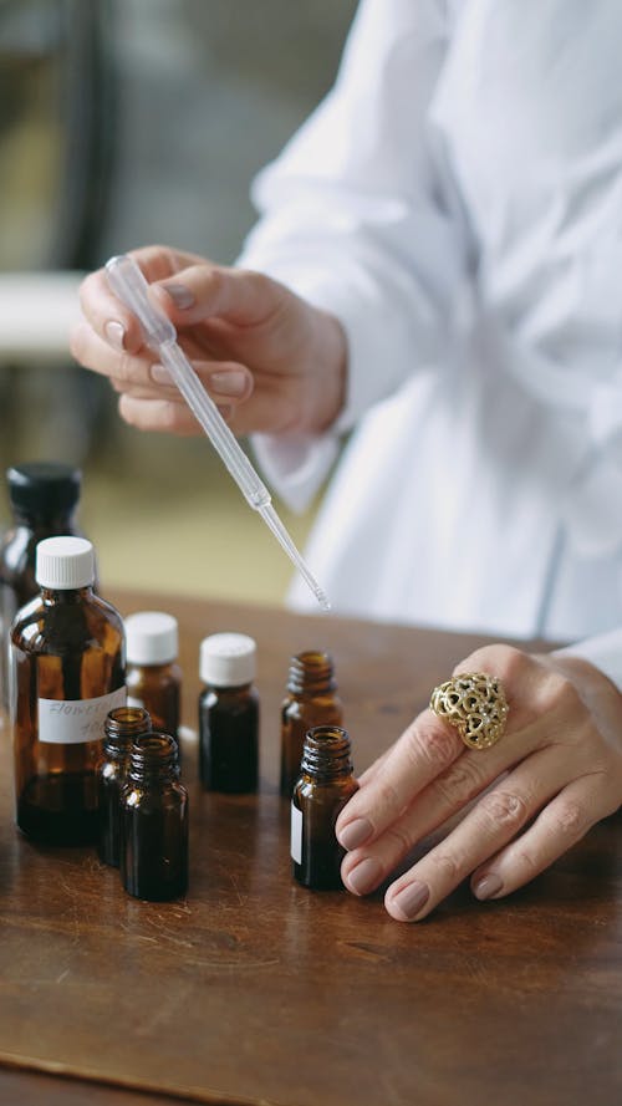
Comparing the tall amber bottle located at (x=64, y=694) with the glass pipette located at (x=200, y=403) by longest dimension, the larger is the glass pipette.
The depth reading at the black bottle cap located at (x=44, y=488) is 76.1 centimeters.
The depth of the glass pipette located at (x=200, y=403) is 73.3 centimeters.
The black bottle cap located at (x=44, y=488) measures 2.8 centimeters across.
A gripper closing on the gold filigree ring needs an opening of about 2.3 centimeters.
